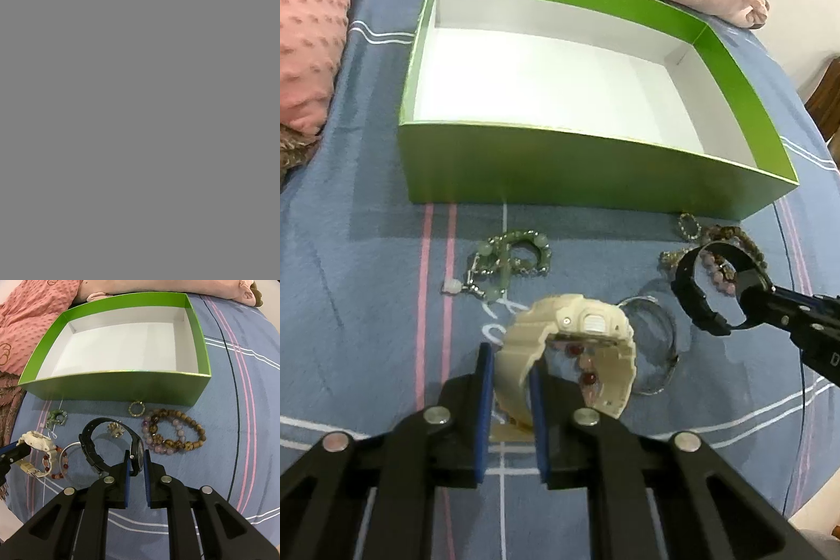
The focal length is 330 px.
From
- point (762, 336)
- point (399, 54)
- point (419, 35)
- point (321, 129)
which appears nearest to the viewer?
point (419, 35)

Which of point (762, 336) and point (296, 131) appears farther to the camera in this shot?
point (762, 336)

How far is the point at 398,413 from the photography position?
0.486 ft

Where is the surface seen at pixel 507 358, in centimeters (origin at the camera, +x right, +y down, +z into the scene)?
(-1.9, 2.8, 11.7)

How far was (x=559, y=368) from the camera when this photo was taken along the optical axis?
184 millimetres

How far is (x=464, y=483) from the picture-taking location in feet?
0.214

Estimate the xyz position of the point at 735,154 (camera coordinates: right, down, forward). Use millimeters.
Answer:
(170, -114, 266)

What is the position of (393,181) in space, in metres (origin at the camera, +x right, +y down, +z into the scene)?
(-0.101, -0.061, 0.179)

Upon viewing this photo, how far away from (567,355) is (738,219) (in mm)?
202

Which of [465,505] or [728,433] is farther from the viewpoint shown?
[728,433]

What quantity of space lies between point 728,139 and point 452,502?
14.18 inches

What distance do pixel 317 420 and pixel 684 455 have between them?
6.83 inches

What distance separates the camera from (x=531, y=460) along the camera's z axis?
0.542ft

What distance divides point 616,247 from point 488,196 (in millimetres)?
89

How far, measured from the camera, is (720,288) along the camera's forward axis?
24.1 cm

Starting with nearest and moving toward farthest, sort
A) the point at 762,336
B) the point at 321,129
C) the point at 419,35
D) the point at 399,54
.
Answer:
the point at 419,35, the point at 321,129, the point at 399,54, the point at 762,336

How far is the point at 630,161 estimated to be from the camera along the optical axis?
16.6 cm

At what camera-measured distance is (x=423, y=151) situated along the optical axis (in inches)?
5.26

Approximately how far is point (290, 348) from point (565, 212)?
0.188 metres

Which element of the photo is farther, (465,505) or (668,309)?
(668,309)

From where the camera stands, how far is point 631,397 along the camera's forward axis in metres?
0.194

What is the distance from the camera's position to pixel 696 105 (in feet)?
0.967

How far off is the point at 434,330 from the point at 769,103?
1.829ft
